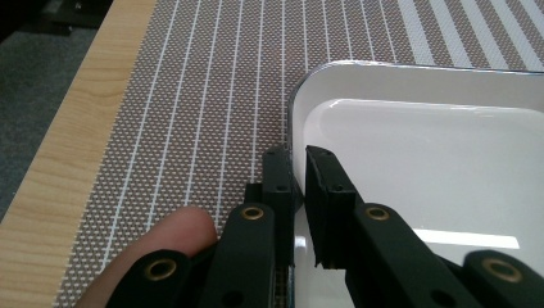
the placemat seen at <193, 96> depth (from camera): 13.4 cm
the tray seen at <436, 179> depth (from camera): 10.7 cm
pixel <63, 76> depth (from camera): 91.9 cm
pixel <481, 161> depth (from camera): 11.6 cm
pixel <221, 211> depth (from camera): 11.1 cm
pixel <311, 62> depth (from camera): 15.1 cm
